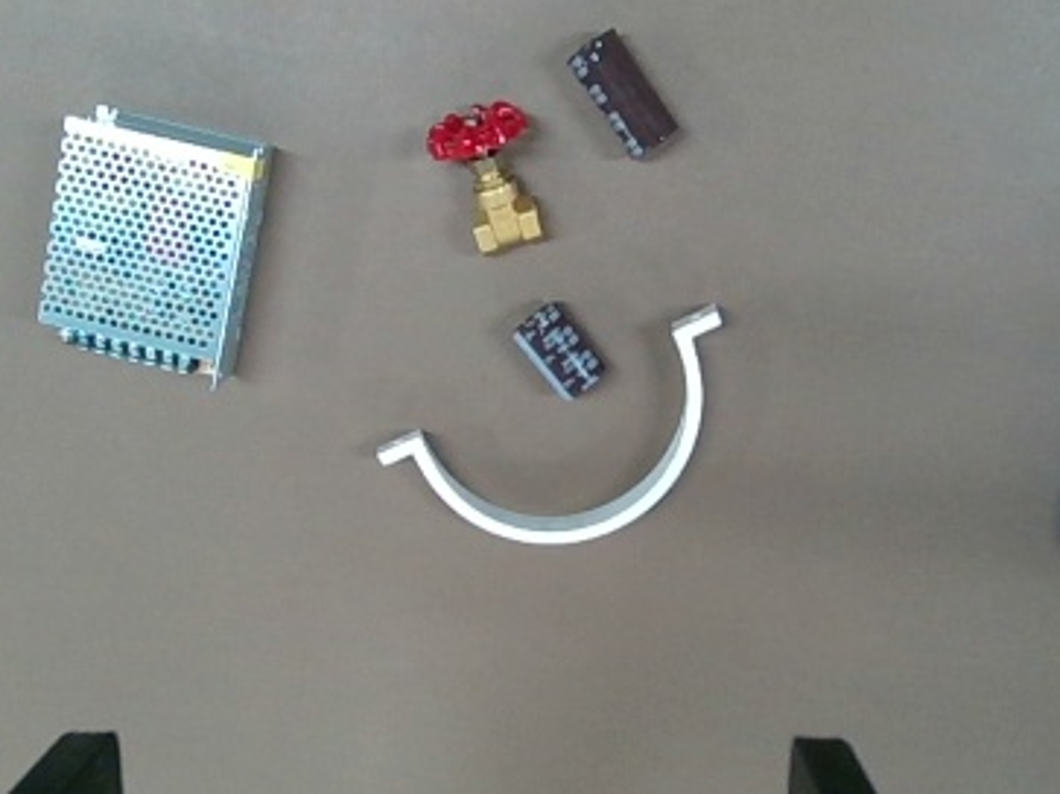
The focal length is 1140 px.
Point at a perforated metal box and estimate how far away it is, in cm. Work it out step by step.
Pixel: (156, 214)
Opposite edges: (129, 356), (172, 123)
Apparent size = √((172 − 129)² + (356 − 123)²) = 237 px
Physical size ≈ 12.7 cm
Depth = focal length × physical size ÷ apparent size = 1140 × 12.7 ÷ 237 = 61.1 cm
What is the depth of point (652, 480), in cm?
61.8
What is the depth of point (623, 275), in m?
0.615
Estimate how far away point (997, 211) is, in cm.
60.0
